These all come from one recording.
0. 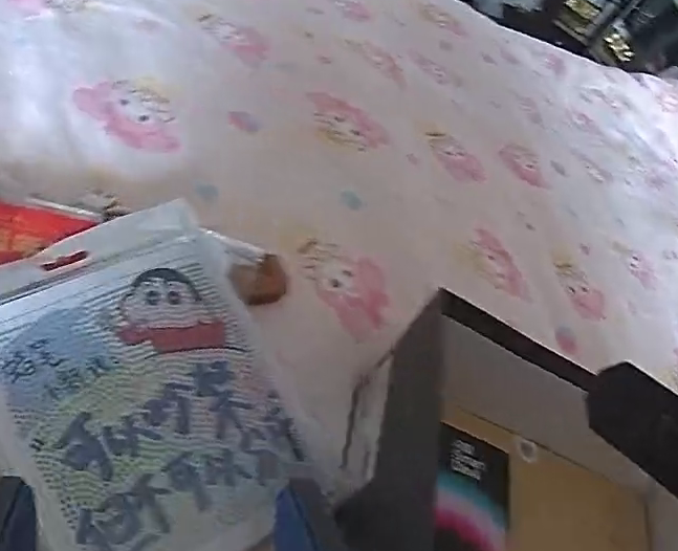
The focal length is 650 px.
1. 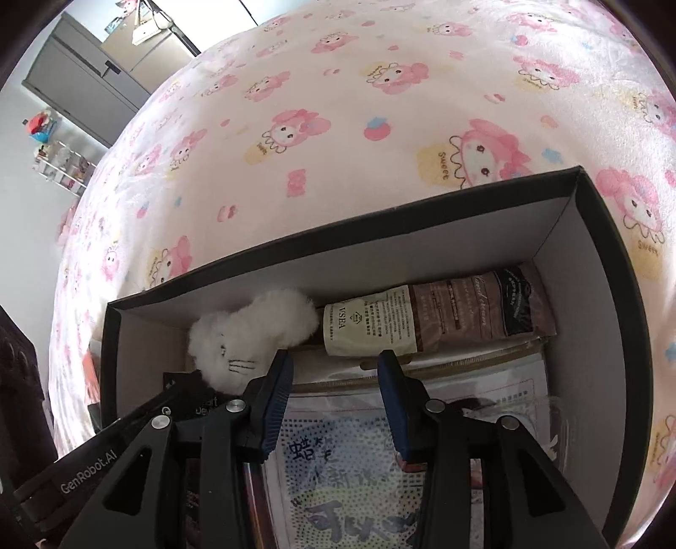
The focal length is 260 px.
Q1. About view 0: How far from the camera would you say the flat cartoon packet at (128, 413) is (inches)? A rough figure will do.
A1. About 12 inches from the camera.

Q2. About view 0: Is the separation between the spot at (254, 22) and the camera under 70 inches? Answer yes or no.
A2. Yes.

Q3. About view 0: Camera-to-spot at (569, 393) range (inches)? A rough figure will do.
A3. About 17 inches.

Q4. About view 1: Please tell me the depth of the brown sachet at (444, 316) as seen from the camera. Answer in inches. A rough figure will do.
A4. 5 inches, roughly.

